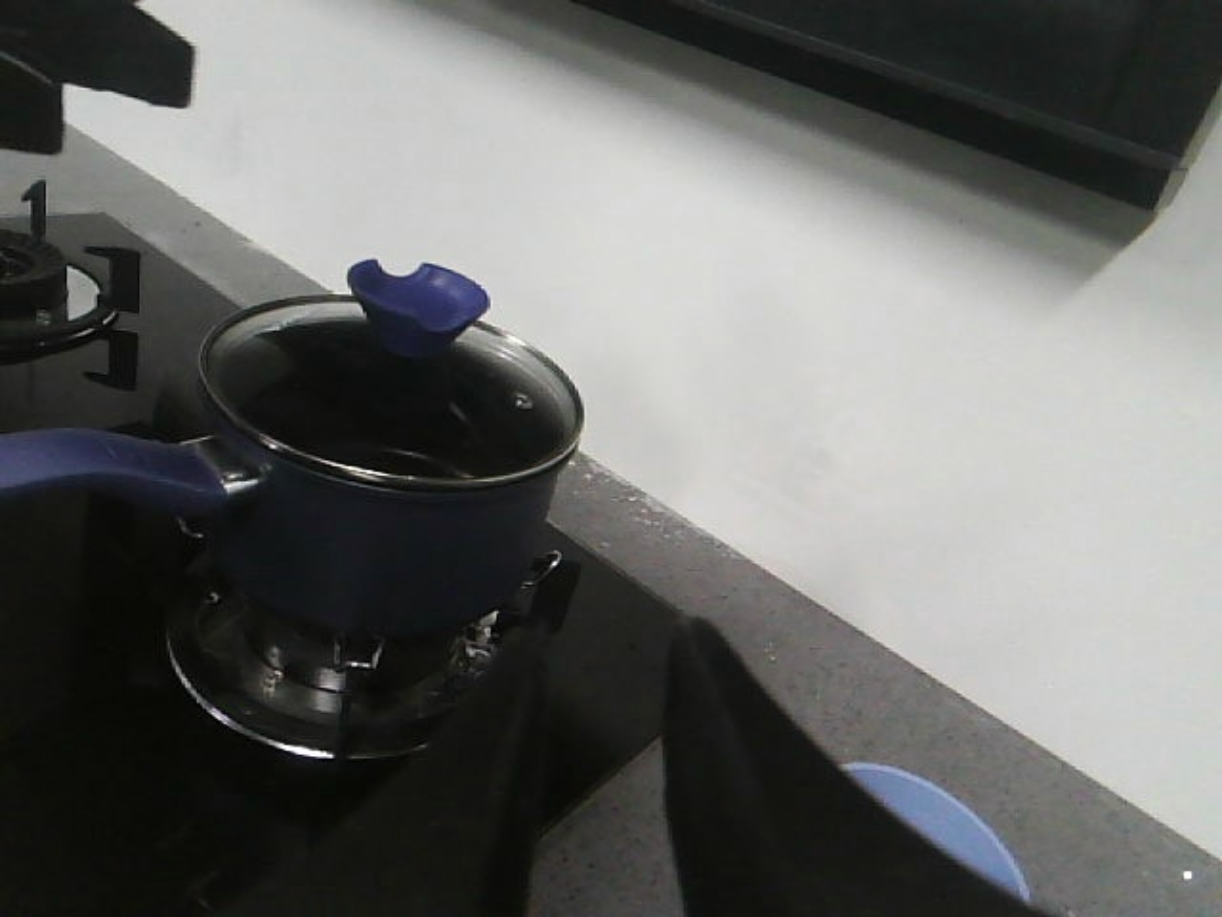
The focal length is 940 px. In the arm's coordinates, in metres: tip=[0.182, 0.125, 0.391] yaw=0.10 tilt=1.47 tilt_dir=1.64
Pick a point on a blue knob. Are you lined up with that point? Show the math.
Blue knob: at (417, 308)
Spot straight below the gripper: below the image
Offset right in the image ~ -0.067 m
Offset up in the image ~ 0.287 m
Image right, in the arm's axes = (cos(yaw), sin(yaw)) = (cos(0.10), sin(0.10)) = (0.995, 0.100)
Image up, in the arm's axes = (-sin(yaw), cos(yaw)) = (-0.100, 0.995)
Move = offset right * image right + offset up * image up = -0.067 * (0.995, 0.100) + 0.287 * (-0.100, 0.995) = (-0.095, 0.279) m
New position = tip + move = (0.182, 0.125) + (-0.095, 0.279) = (0.087, 0.404) m
Distance to move = sqrt((-0.095)**2 + 0.279**2) = 0.295 m
Lined up (within 0.02 m)? 0.295 >= 0.02, so no
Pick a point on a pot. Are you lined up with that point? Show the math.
Pot: at (373, 526)
Spot straight below the gripper: below the image
Offset right in the image ~ -0.057 m
Offset up in the image ~ 0.218 m
Image right, in the arm's axes = (cos(yaw), sin(yaw)) = (cos(0.10), sin(0.10)) = (0.995, 0.100)
Image up, in the arm's axes = (-sin(yaw), cos(yaw)) = (-0.100, 0.995)
Move = offset right * image right + offset up * image up = -0.057 * (0.995, 0.100) + 0.218 * (-0.100, 0.995) = (-0.079, 0.211) m
New position = tip + move = (0.182, 0.125) + (-0.079, 0.211) = (0.103, 0.336) m
Distance to move = sqrt((-0.079)**2 + 0.211**2) = 0.225 m
Lined up (within 0.02 m)? 0.225 >= 0.02, so no
